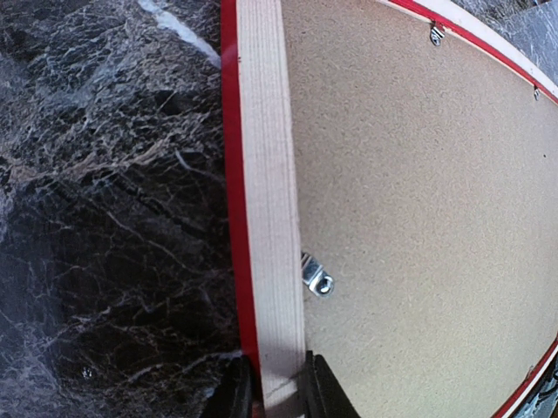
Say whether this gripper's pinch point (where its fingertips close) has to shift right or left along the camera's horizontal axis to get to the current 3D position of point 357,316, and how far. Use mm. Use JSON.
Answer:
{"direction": "right", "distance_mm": 30}

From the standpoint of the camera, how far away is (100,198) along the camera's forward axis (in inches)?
3.16

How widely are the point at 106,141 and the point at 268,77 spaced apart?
0.052 meters

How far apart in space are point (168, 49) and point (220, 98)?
0.99 inches

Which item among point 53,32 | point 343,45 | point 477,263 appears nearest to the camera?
point 53,32

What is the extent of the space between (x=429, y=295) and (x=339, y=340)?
5.0 centimetres

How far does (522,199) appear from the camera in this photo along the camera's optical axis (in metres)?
0.156

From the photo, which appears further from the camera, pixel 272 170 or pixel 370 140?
pixel 370 140

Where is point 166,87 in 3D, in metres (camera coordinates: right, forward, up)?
(-0.034, 0.086, 0.039)

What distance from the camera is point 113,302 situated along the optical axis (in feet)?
0.270

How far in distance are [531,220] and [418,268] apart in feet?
0.466

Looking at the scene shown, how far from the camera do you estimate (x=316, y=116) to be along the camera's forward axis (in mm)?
96

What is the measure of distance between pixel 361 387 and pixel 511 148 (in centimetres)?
17.0

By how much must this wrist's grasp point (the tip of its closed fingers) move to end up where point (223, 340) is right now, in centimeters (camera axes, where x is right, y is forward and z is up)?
(-1.9, 0.4, 0.9)

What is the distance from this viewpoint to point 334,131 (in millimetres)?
99

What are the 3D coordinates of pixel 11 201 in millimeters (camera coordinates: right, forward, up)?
(-81, 69, 3)

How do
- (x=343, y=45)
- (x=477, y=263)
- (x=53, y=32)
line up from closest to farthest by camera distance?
(x=53, y=32) < (x=343, y=45) < (x=477, y=263)

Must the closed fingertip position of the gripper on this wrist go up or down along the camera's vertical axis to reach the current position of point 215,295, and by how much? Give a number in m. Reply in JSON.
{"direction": "up", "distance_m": 0.026}

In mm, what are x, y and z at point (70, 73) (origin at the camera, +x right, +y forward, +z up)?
(-64, 74, 44)

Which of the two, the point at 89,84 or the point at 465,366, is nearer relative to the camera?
the point at 89,84

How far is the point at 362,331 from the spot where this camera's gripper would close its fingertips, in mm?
36

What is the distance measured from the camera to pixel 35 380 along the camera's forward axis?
0.070m

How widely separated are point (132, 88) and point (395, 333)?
0.136m

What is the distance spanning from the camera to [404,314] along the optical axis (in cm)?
11.3

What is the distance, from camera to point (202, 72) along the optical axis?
90mm

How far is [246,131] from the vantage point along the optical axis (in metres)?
0.078
